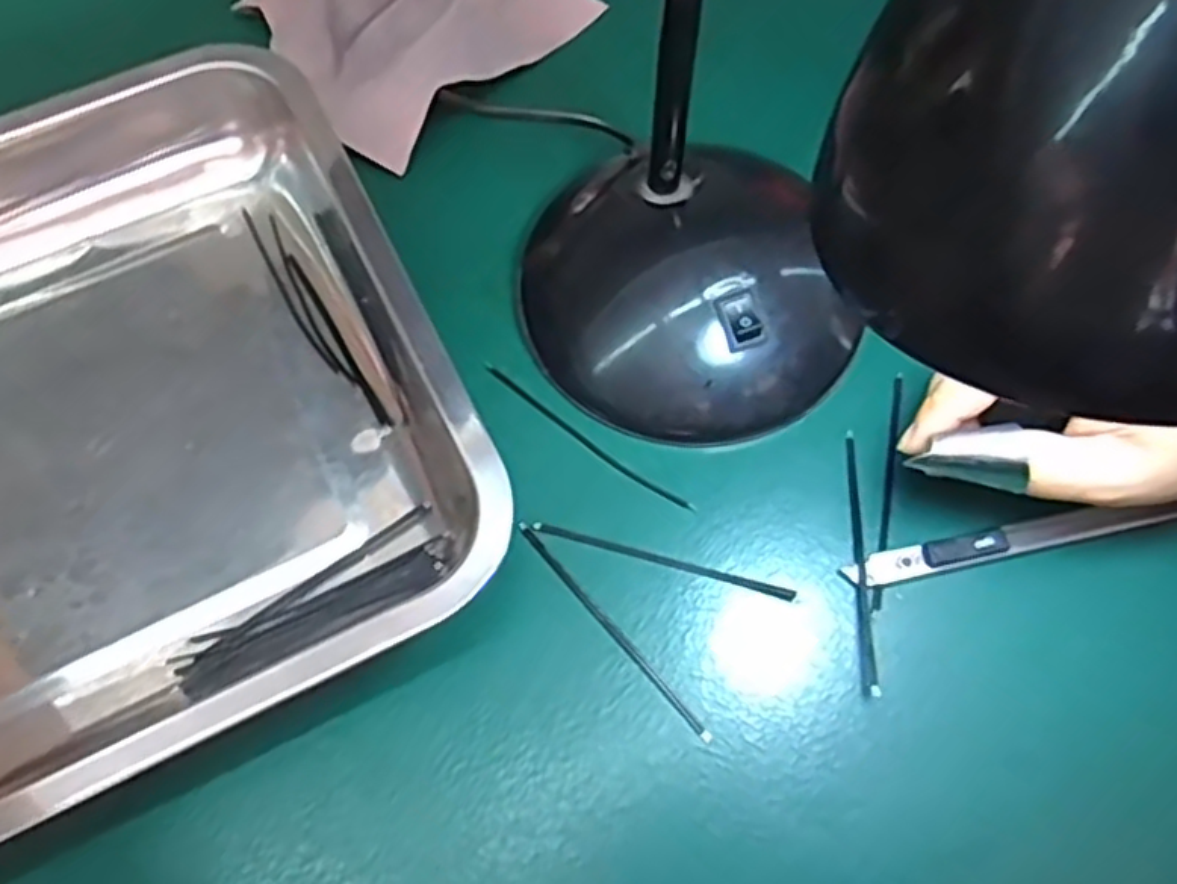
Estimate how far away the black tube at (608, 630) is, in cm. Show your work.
Endpoints: (519, 524), (709, 742)
Real size ≈ 10.0 cm
Size in the image = sqrt((709 - 519)^2 + (742 - 524)^2) = 289 px
Focal length ≈ 940 px
Depth = focal length * real size / size in the image = 940 * 10.0 / 289 = 32.5 cm
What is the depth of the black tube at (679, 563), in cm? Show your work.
Endpoints: (530, 525), (795, 597)
Real size ≈ 9.9 cm
Size in the image = sqrt((795 - 530)^2 + (597 - 525)^2) = 275 px
Depth = focal length * real size / size in the image = 940 * 9.9 / 275 = 33.8 cm
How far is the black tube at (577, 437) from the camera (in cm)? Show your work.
Endpoints: (485, 367), (688, 510)
Real size ≈ 9.5 cm
Size in the image = sqrt((688 - 485)^2 + (510 - 367)^2) = 248 px
Depth = focal length * real size / size in the image = 940 * 9.5 / 248 = 36.0 cm
